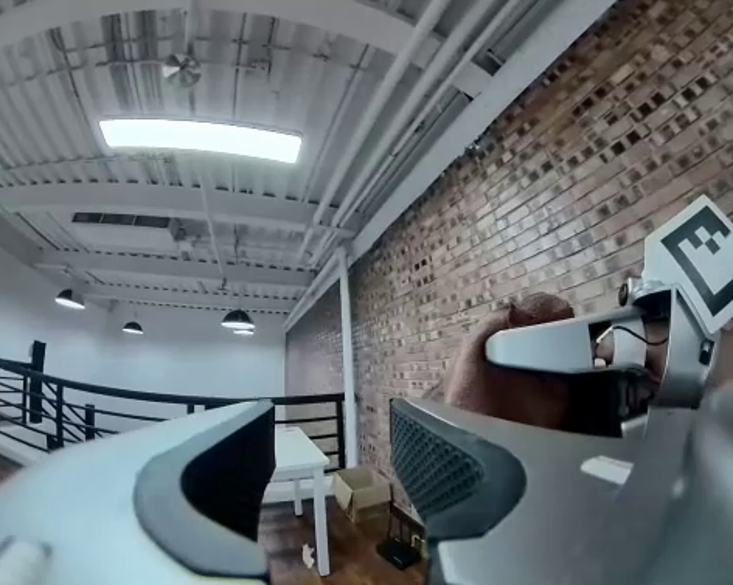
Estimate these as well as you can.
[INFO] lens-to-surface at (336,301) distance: 3.10 m
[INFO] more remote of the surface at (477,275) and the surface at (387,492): the surface at (387,492)
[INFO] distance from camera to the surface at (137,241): 2.02 m
